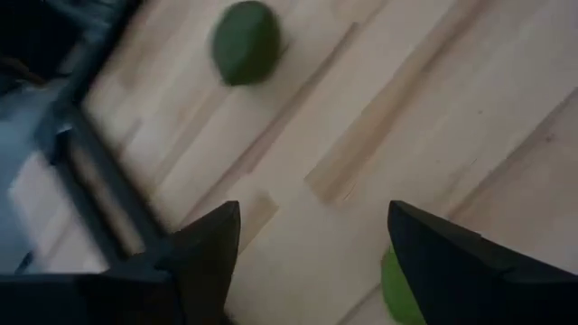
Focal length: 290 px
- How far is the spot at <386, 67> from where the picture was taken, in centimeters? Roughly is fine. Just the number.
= 23
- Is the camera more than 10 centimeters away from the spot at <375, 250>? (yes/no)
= Yes
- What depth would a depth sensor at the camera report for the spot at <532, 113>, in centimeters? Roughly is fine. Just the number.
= 19
